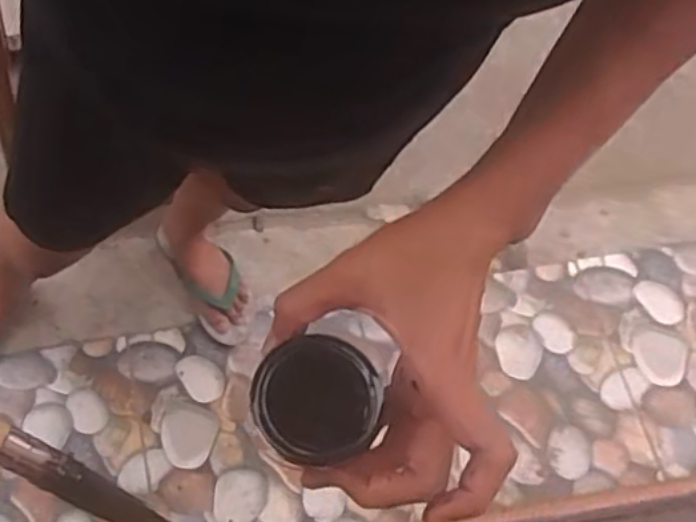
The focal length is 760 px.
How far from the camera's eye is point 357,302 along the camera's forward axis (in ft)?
1.12

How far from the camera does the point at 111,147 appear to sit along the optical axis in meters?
0.60

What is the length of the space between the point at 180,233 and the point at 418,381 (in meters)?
0.93

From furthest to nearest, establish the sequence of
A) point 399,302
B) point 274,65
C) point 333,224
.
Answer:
point 333,224, point 274,65, point 399,302

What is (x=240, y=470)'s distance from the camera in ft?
3.91

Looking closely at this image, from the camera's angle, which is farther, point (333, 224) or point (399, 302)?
point (333, 224)

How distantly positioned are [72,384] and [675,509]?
97.7 centimetres

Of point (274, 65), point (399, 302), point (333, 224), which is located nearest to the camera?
point (399, 302)

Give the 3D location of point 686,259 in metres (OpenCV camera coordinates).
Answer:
(0.573, 0.003, 1.528)

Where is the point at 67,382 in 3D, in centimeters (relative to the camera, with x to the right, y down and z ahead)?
(-46.6, 20.1, 118.6)

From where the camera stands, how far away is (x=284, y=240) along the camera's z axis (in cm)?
136.7

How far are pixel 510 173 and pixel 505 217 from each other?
1.9 cm

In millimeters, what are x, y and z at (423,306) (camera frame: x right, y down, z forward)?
(29, 20, 343)

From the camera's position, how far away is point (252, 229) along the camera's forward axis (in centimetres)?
137.5

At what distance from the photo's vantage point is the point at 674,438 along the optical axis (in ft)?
4.50

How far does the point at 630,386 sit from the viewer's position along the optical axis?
1396mm

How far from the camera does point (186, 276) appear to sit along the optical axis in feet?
4.20

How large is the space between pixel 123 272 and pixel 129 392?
22.2 centimetres

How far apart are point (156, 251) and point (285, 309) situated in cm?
103.0

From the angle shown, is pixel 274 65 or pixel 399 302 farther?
pixel 274 65

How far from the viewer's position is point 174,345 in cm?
126.3

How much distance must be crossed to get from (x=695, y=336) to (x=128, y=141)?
3.808ft
